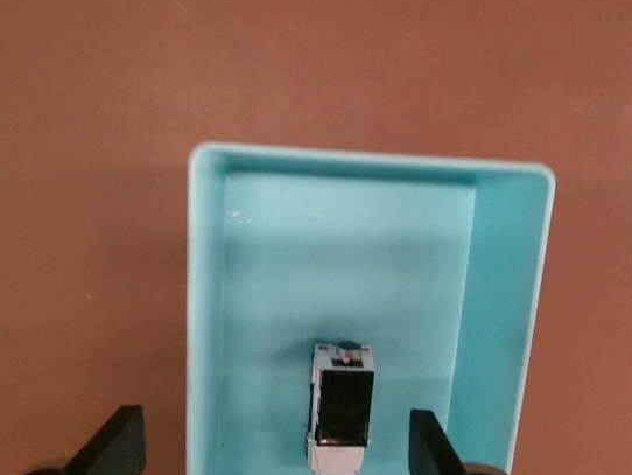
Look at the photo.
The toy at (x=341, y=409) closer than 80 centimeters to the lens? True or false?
True
